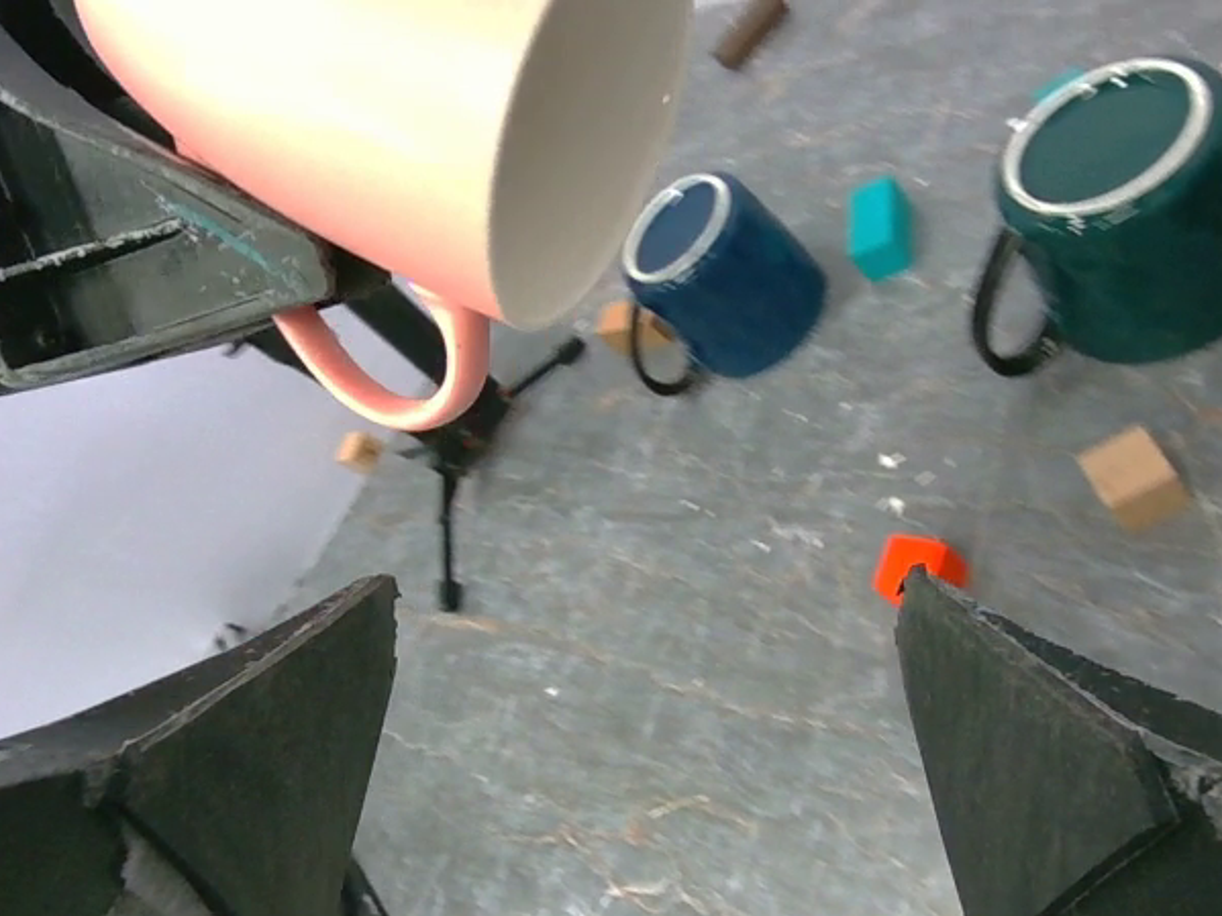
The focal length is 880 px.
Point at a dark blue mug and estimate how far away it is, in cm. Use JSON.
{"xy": [721, 274], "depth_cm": 45.6}
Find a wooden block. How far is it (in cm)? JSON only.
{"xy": [1137, 484], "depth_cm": 31.3}
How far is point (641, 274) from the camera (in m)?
0.475
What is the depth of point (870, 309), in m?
0.474
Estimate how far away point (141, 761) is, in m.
0.075
